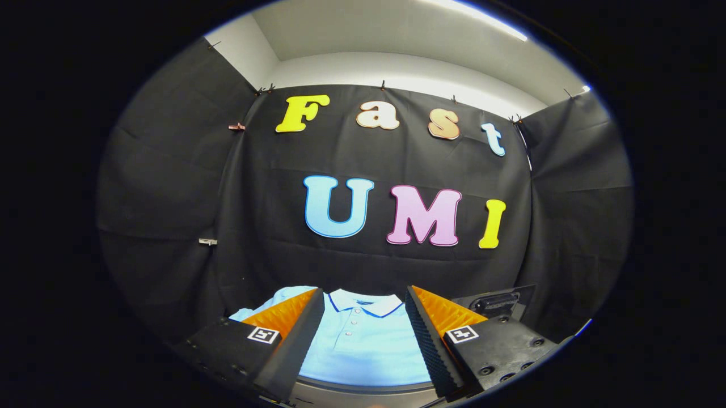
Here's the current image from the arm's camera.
<question>Point x=244, y=155 — depth, in centimeters?</question>
<answer>Point x=244, y=155 sits about 83.8 centimeters away.</answer>
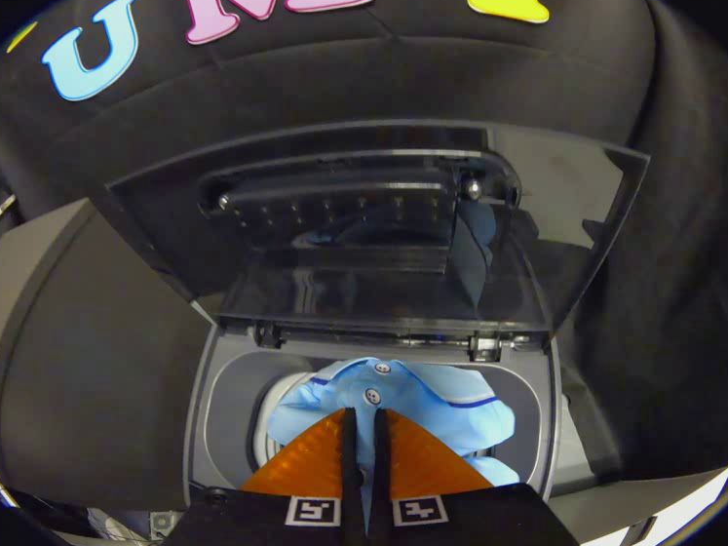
<question>Point x=410, y=483 — depth, in centimeters?</question>
<answer>Point x=410, y=483 sits about 7.4 centimeters away.</answer>
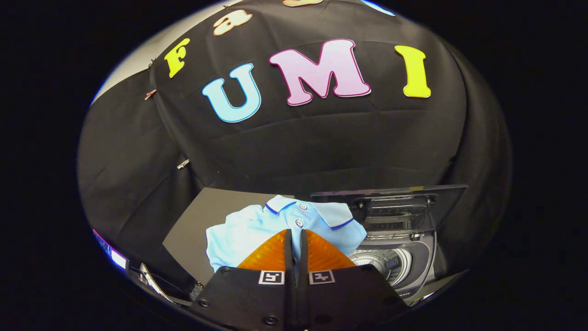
<question>Point x=389, y=99 — depth, in centimeters?</question>
<answer>Point x=389, y=99 sits about 49.5 centimeters away.</answer>
